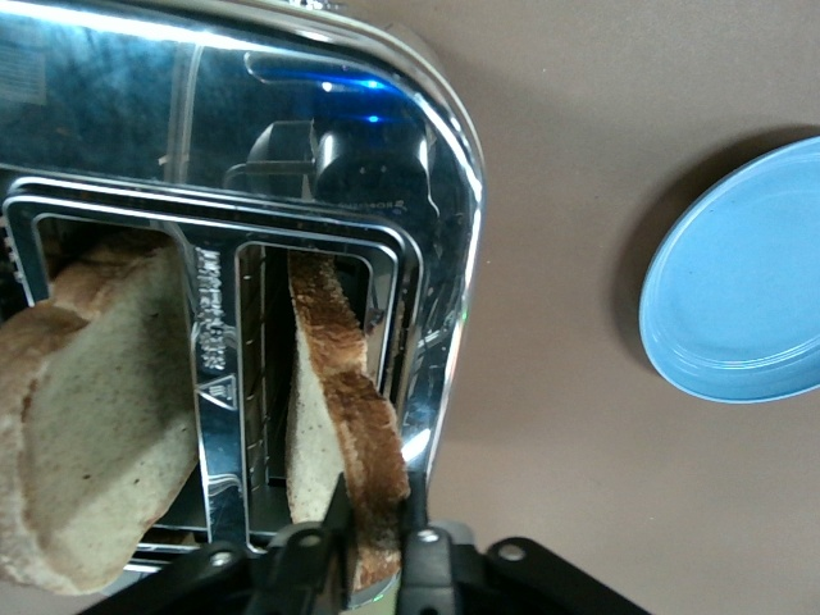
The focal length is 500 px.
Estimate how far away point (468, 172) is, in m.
0.123
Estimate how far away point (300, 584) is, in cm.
9.5
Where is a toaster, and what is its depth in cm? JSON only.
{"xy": [254, 131], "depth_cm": 11.4}
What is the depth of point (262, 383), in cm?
17.1
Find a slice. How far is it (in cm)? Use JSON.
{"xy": [98, 423], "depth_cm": 14.0}
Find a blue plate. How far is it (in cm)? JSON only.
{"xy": [730, 300], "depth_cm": 35.0}
